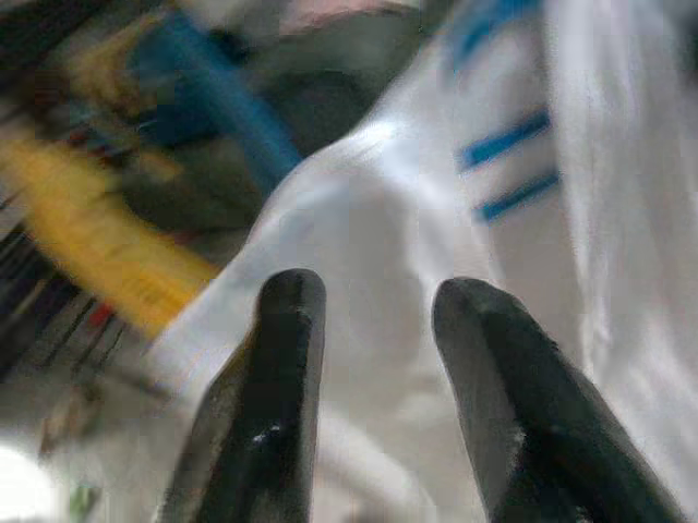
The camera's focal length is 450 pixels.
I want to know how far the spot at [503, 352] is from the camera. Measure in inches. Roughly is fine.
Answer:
about 3 inches
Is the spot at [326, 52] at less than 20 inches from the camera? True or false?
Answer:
false
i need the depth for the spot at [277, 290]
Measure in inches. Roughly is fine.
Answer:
about 3 inches
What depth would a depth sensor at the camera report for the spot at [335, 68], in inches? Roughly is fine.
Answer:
about 35 inches
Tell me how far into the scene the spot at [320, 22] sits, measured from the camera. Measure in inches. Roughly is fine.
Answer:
about 36 inches
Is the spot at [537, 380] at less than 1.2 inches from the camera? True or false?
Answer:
false
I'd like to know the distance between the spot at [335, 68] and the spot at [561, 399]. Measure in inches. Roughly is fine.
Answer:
about 37 inches
